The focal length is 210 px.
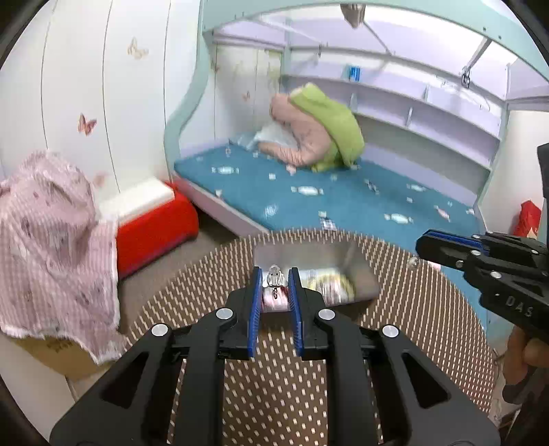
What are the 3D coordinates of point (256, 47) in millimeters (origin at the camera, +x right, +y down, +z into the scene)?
(-144, -1405, 1267)

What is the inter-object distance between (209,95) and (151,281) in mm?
1289

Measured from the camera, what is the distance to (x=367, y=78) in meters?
1.233

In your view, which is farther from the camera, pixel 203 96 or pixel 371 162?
pixel 371 162

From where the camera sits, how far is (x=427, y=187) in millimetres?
1303

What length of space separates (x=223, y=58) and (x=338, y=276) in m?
1.591

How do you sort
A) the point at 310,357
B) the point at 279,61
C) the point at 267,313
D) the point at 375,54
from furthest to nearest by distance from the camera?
1. the point at 279,61
2. the point at 375,54
3. the point at 267,313
4. the point at 310,357

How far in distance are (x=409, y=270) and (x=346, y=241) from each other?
0.166 m

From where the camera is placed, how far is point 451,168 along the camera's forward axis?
3.643 feet

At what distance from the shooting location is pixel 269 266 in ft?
0.955

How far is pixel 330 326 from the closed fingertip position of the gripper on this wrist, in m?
0.063

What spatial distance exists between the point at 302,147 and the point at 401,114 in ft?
2.665

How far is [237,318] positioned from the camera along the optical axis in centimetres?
8.1

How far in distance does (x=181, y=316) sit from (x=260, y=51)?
1887 mm

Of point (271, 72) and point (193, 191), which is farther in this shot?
point (271, 72)

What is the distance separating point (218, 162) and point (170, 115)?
1.538 feet

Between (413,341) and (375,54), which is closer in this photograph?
(413,341)

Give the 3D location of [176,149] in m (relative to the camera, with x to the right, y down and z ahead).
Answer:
(-0.666, -0.488, 1.267)

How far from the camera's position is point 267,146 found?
1.394 meters

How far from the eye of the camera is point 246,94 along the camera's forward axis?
1488 millimetres

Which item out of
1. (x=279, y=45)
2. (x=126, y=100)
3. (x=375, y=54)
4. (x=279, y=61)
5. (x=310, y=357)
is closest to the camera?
(x=310, y=357)

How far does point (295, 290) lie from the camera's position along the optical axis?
100mm

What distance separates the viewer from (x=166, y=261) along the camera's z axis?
116.7 centimetres

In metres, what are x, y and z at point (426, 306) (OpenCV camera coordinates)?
(0.247, 0.139, 0.256)

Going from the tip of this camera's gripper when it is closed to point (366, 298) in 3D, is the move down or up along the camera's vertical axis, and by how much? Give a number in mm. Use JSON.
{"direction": "down", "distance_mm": 52}

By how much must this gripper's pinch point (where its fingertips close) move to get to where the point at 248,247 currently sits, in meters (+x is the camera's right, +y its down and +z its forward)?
(-0.043, 0.011, 0.222)

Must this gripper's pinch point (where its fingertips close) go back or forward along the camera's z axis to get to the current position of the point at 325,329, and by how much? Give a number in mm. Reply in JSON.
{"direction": "back", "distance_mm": 57}
